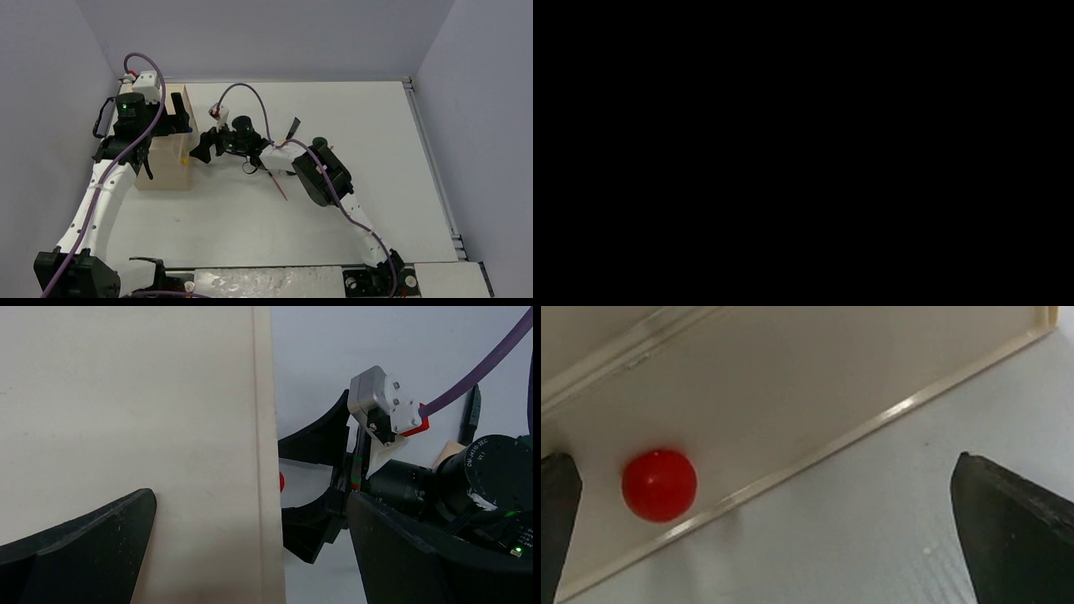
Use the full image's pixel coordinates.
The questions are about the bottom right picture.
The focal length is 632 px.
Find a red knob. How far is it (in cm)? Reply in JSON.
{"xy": [658, 485], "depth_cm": 15.2}
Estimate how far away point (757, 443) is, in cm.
17.0
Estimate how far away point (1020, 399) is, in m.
0.174
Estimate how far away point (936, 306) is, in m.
0.151
